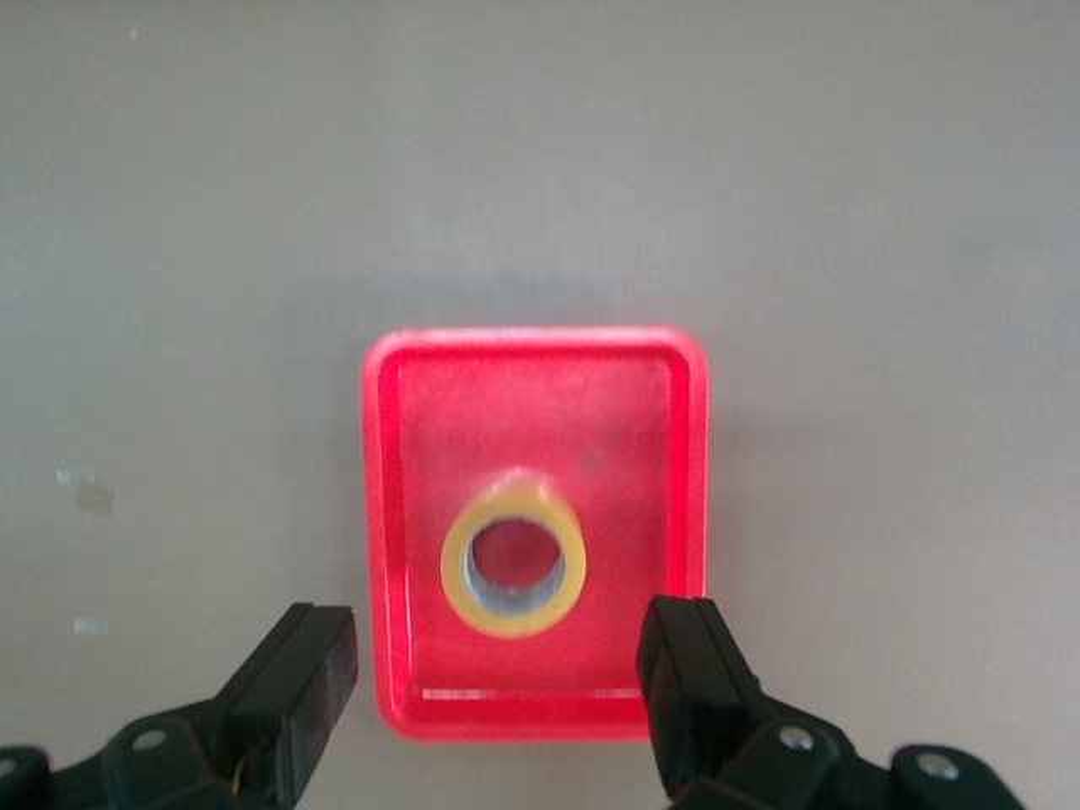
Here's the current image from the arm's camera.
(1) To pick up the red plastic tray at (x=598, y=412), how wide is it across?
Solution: 264 mm
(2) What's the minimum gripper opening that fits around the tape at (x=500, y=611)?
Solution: 116 mm
